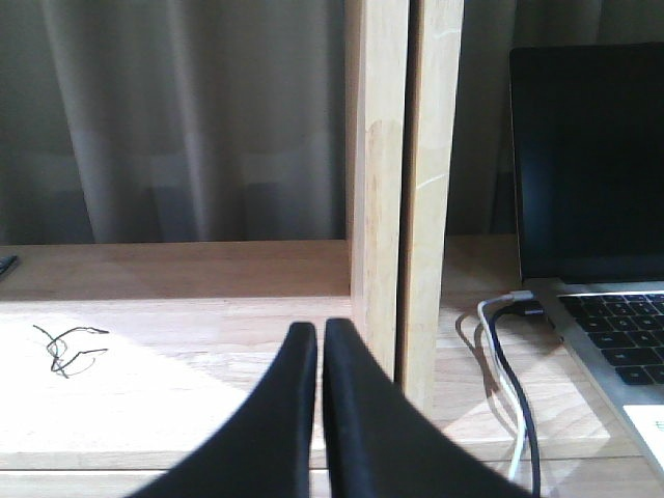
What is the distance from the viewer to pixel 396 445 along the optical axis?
0.066 m

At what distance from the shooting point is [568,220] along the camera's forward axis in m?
0.470

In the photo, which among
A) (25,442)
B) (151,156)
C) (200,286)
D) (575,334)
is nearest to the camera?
(25,442)

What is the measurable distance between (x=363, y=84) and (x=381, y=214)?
0.204ft

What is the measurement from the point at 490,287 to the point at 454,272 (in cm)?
4.1

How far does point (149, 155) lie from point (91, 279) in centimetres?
18.4

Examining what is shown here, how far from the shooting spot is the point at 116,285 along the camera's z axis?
1.631 feet

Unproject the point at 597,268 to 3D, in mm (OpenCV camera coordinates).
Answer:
(251, 37, 468)

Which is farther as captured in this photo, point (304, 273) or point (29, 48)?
point (29, 48)

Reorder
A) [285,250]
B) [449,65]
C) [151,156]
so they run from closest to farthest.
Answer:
[449,65]
[285,250]
[151,156]

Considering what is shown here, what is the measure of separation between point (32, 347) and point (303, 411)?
404mm

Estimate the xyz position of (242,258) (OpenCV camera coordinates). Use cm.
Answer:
(-8.2, 3.3, 54.6)

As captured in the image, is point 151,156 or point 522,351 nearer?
point 522,351

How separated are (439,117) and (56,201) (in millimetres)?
584

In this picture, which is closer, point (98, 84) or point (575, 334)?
point (575, 334)

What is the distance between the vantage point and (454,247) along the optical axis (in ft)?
1.847

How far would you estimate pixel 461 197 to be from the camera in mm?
644

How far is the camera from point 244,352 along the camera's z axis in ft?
1.305

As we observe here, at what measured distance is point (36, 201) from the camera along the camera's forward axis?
0.669 metres

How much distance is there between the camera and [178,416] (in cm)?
33.7

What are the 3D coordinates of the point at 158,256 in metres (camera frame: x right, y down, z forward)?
(-0.173, 0.031, 0.556)

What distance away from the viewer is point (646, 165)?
0.465 meters

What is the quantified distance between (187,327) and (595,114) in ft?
1.336
